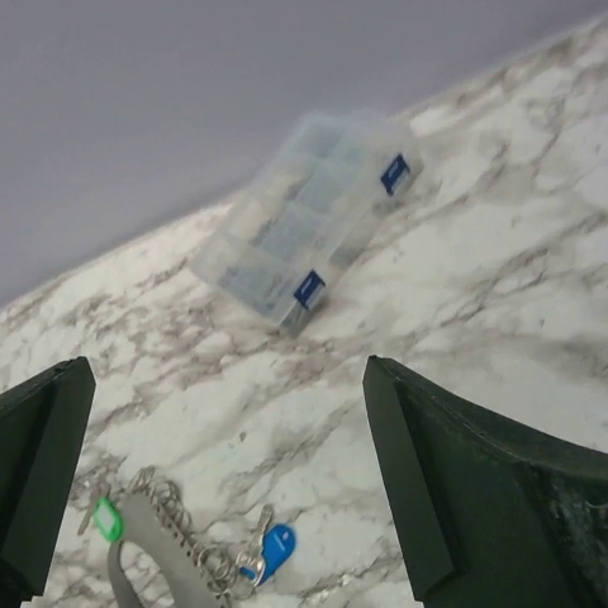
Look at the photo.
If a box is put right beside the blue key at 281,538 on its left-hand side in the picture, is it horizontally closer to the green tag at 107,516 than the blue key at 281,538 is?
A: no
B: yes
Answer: B
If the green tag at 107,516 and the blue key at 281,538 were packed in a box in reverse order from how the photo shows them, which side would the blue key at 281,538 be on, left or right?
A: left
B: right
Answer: A
